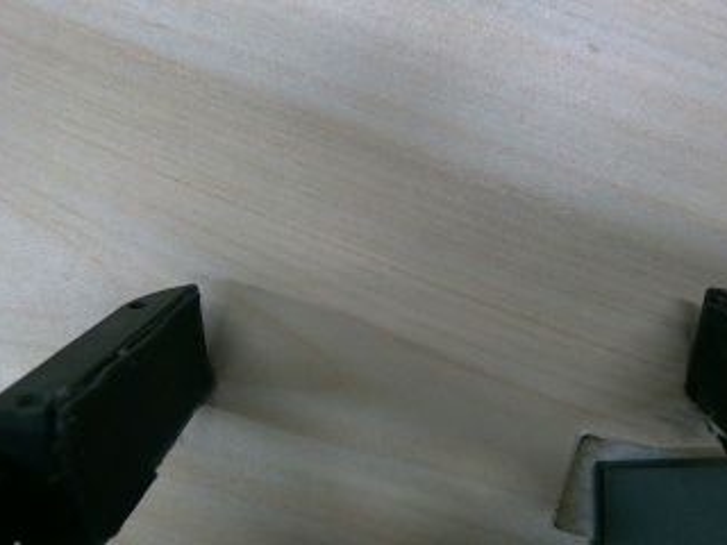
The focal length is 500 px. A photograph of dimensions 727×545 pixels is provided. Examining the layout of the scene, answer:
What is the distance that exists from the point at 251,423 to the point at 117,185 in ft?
0.175

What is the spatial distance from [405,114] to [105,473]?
7.4 centimetres

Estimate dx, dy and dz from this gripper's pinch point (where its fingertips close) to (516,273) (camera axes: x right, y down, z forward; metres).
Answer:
(0.012, -0.006, -0.018)

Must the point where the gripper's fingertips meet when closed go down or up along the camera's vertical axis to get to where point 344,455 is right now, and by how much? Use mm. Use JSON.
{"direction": "down", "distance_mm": 30}

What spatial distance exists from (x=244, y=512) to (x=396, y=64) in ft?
0.305

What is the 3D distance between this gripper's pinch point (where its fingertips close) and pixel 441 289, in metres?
0.017

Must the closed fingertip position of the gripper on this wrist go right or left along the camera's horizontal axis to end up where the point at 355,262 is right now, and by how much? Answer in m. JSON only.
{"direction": "left", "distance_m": 0.019}

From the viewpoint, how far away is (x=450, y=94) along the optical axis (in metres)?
0.092

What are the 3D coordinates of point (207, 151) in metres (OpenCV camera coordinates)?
(-0.030, -0.023, 0.097)

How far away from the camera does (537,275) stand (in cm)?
9.3

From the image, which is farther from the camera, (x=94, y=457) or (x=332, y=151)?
(x=332, y=151)

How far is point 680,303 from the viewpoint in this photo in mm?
91

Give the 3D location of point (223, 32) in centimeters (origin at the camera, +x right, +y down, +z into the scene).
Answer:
(-2.6, -4.6, 9.5)

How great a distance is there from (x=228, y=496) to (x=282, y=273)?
4.6 cm

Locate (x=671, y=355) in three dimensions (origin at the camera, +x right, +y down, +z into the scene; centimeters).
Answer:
(6.0, 1.6, 9.1)

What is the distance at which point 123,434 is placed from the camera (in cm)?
6.6

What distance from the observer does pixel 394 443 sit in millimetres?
97

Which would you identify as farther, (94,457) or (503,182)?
(503,182)

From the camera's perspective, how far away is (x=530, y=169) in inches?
3.61

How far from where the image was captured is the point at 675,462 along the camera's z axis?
91 mm

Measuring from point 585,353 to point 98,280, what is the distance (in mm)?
96

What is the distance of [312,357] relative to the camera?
9.8 centimetres

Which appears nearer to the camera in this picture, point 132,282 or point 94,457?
point 94,457

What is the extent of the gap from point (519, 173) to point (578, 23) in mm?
30

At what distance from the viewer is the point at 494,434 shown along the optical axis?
9.5 cm
